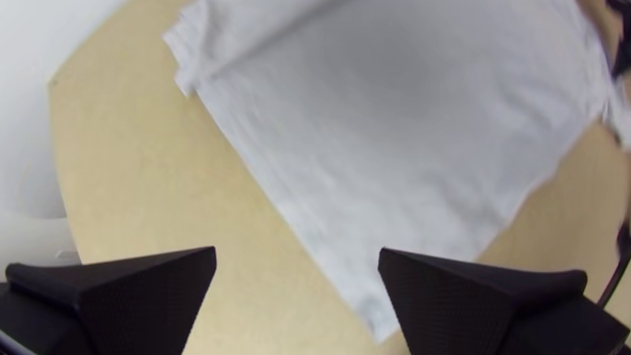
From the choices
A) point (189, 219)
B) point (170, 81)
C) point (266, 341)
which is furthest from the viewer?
point (170, 81)

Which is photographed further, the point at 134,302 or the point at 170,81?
the point at 170,81

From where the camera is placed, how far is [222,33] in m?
0.279

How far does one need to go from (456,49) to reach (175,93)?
1.025 ft

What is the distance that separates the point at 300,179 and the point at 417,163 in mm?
105

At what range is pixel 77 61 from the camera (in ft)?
0.999

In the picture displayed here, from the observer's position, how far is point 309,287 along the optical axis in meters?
0.224

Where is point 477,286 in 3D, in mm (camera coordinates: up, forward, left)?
(-24, 53, -37)

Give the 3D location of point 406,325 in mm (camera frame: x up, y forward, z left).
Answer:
(-51, 84, -32)

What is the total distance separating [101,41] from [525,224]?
60.4 cm

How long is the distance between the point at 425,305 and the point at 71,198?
394 mm

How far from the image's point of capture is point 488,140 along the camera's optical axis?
9.33 inches

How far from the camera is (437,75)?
0.253 metres

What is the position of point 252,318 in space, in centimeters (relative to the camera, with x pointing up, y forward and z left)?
(-12.5, 22.1, 5.4)

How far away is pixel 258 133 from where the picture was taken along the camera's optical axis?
0.252m

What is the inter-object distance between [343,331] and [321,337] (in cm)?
2.0

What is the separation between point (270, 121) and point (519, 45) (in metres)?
0.322

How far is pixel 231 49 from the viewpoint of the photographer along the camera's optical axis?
0.273 m

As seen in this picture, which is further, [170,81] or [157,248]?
[170,81]

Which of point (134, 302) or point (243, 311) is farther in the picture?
point (243, 311)

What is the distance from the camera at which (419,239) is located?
22.5cm

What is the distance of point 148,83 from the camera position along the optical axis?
276 mm

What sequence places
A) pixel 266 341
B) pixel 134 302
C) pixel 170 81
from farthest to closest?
pixel 170 81 → pixel 266 341 → pixel 134 302
